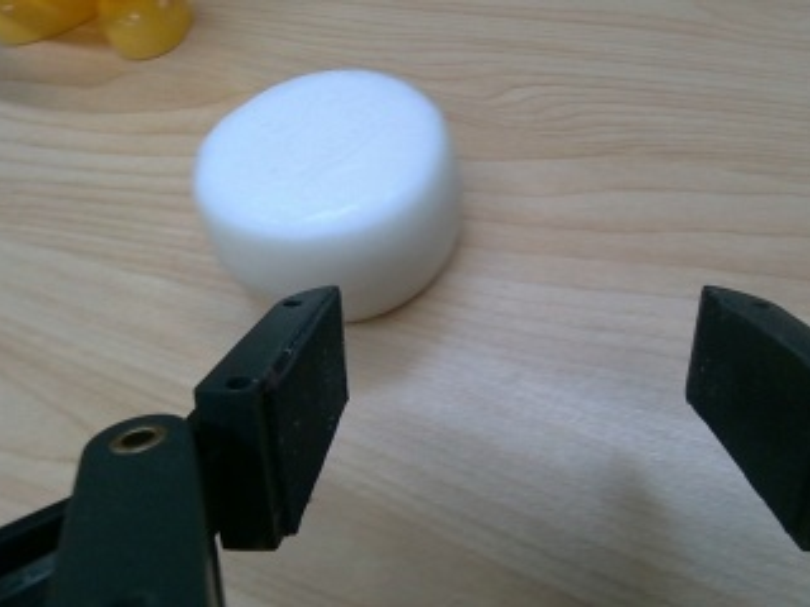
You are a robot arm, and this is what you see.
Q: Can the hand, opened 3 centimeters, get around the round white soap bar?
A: No.
